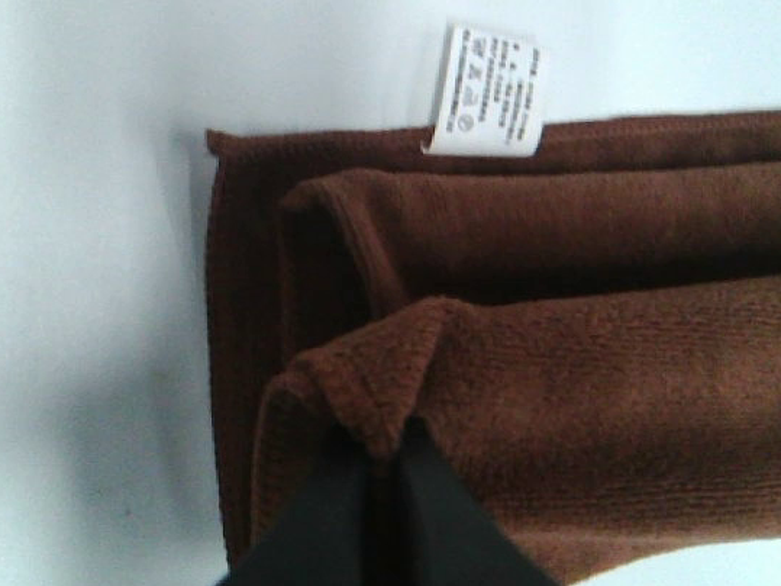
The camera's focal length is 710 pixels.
[INFO] the white tag real width: 2.8 cm
[INFO] the white tag depth estimate: 18.6 cm
